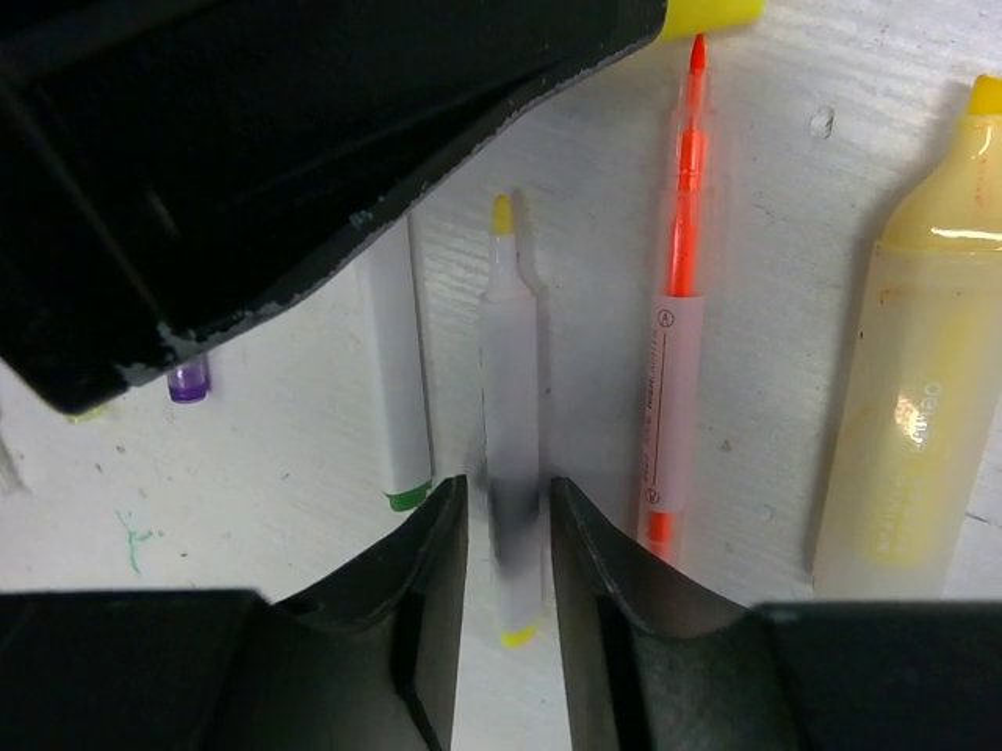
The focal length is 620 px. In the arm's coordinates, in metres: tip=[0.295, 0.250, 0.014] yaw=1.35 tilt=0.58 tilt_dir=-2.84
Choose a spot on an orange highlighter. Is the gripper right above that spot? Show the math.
Orange highlighter: pixel (677, 316)
Going straight down, the gripper lands at: (507, 459)
Error right in the picture: about 0.036 m
Error up in the picture: about 0.039 m
Picture right, in the arm's axes = (cos(yaw), sin(yaw)) = (cos(1.35), sin(1.35)) = (0.219, 0.976)
Picture up, in the arm's axes = (-sin(yaw), cos(yaw)) = (-0.976, 0.219)
Move = error right * picture right + error up * picture up = 0.036 * (0.219, 0.976) + 0.039 * (-0.976, 0.219) = (-0.030, 0.044) m
Target = tip + move = (0.295, 0.250) + (-0.030, 0.044) = (0.265, 0.294) m
Length of the move = sqrt((-0.030)^2 + 0.044^2) = 0.053 m
Lined up (within 0.02 m)? 0.053 >= 0.02, so no
